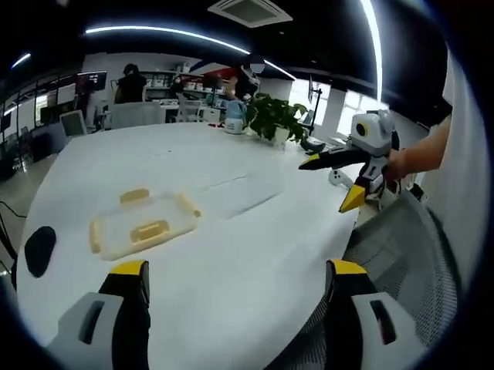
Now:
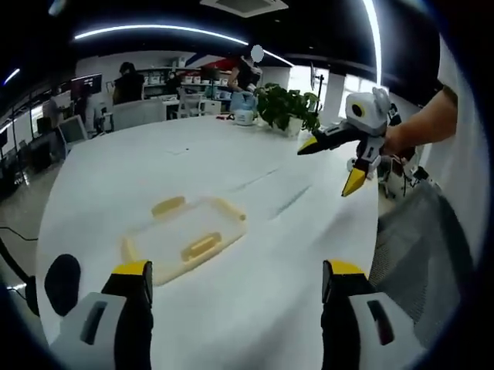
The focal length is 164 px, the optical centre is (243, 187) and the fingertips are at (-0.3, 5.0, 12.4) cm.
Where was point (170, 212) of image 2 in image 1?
[135, 201]
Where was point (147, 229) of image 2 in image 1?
[113, 214]
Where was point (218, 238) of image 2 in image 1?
[165, 226]
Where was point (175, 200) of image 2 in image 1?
[140, 191]
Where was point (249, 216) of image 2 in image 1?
[205, 214]
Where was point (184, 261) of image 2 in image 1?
[133, 242]
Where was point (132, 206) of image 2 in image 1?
[107, 194]
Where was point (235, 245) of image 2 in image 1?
[184, 236]
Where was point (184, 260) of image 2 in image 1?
[133, 241]
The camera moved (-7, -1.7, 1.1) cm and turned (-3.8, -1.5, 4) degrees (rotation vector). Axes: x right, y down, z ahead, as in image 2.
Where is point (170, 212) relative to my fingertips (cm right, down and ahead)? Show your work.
In image 1: (135, 201)
Lens distortion: too large to triangulate
Depth ≈ 24.8 cm
Right of the camera ≈ -12.1 cm
Down from the camera ≈ 4.1 cm
From the fingertips = (right, down, depth) − fingertips = (-12.1, 4.1, 24.8) − (-0.3, 5.0, 12.4) = (-11.8, -0.9, 12.4) cm
Would closing now pinch that exact spot? no
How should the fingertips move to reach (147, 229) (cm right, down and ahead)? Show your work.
In image 1: (113, 214)
Lens distortion: too large to triangulate
Depth ≈ 22.6 cm
Right of the camera ≈ -15.5 cm
Down from the camera ≈ 6.8 cm
From the fingertips = (right, down, depth) − fingertips = (-15.5, 6.8, 22.6) − (-0.3, 5.0, 12.4) = (-15.2, 1.8, 10.2) cm
Would closing now pinch that exact spot? no
